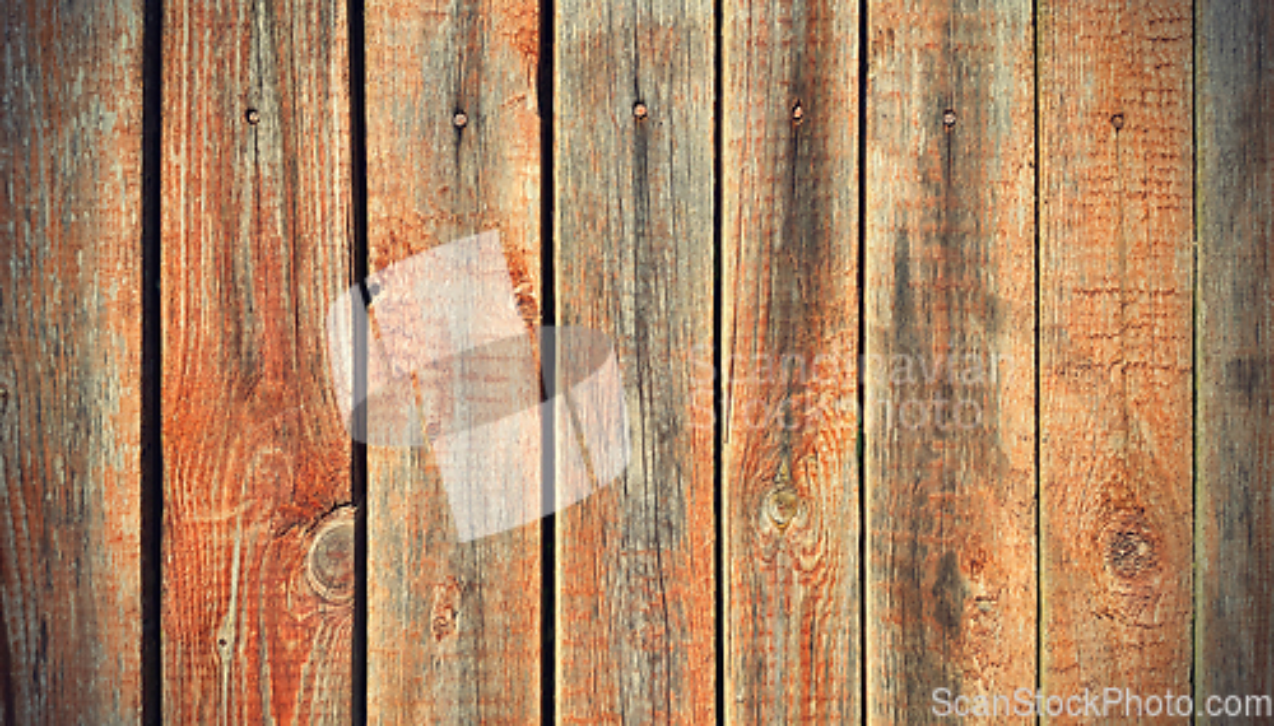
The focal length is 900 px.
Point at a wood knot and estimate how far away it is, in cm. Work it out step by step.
Location: (332, 559)
Endpoints: (329, 599), (342, 508)
Apparent size = sqrt((342 - 329)^2 + (599 - 508)^2) = 92 px
Actual size: about 5.2 cm
Depth = focal length * actual size / apparent size = 900 * 5.2 / 92 = 50.9 cm
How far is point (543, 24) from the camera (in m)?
0.508
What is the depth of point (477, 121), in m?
0.504
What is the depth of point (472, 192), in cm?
50.3
